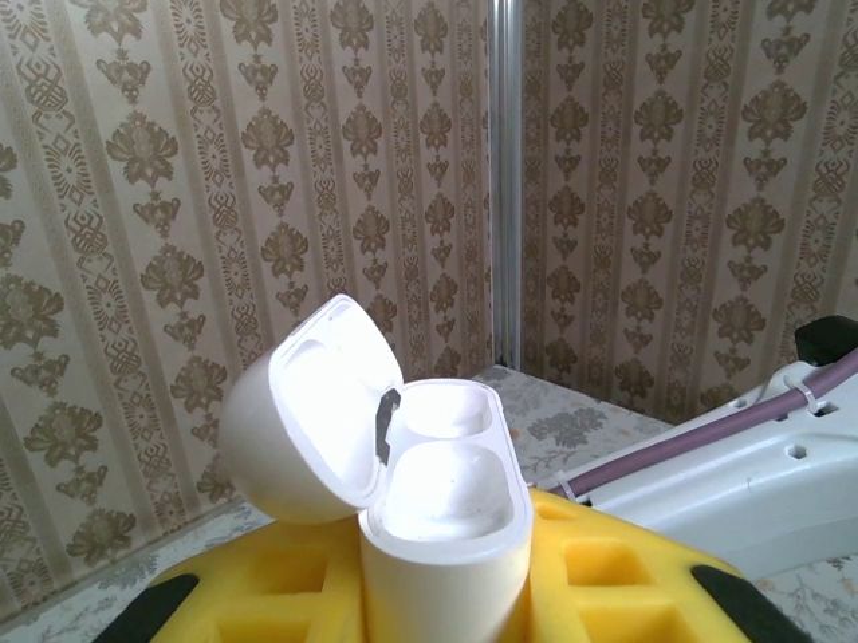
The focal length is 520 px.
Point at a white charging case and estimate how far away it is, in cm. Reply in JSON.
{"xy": [445, 512], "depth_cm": 6.7}
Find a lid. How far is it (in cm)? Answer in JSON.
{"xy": [311, 468], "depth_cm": 5.3}
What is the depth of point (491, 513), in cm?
6.6
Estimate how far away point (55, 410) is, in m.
0.530
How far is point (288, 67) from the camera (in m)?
0.623
